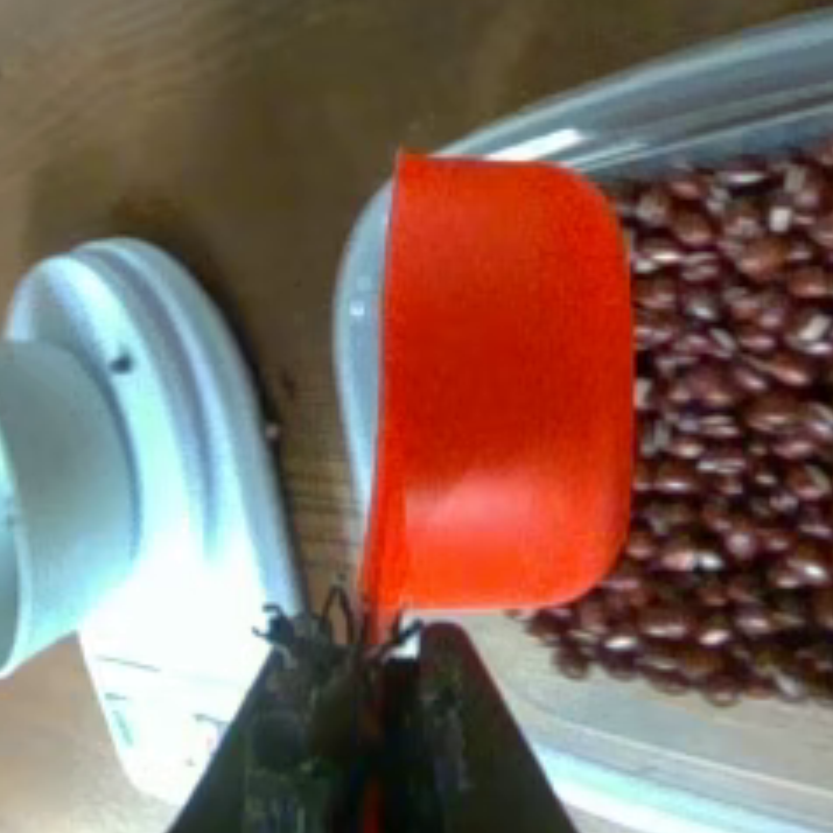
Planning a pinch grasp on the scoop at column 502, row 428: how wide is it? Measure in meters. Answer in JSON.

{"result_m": 0.028}

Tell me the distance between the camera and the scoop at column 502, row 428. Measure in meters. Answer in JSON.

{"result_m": 0.121}

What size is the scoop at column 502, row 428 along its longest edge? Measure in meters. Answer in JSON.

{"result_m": 0.051}

